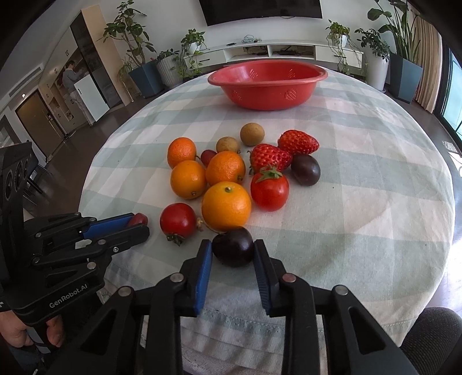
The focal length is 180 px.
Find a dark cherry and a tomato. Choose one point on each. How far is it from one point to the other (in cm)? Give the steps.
Dark cherry: at (233, 250), depth ≈ 10.8 cm
Tomato: at (178, 220), depth ≈ 13.5 cm
Difference in the image plane ≈ 4.6 cm
Depth difference = 13.5 − 10.8 = 2.7 cm
Total distance = √(difference in the image plane² + depth difference²) = √(4.6² + 2.7²) = 5.3 cm
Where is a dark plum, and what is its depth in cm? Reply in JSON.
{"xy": [305, 169], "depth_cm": 14.0}
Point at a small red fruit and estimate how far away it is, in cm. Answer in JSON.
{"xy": [138, 220], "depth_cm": 15.1}
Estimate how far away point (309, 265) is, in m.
0.112
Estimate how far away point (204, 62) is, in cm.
158.5
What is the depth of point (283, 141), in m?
0.157
